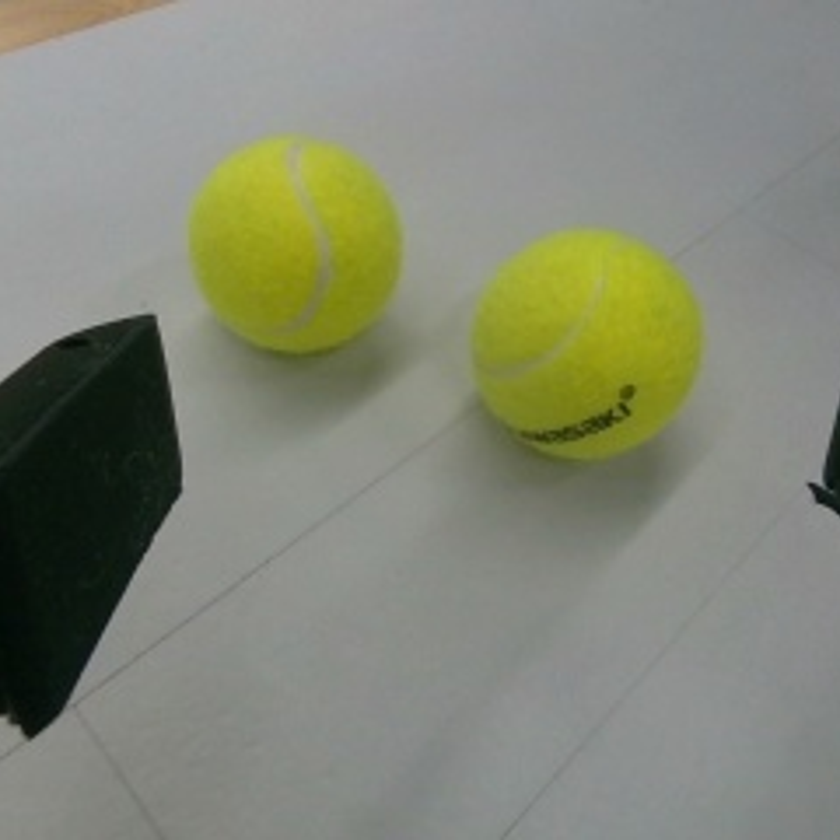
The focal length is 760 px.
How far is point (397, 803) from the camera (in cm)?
17.4
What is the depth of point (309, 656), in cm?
19.3
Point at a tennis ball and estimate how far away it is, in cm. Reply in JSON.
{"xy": [292, 218], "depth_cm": 21.1}
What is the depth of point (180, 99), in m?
0.342
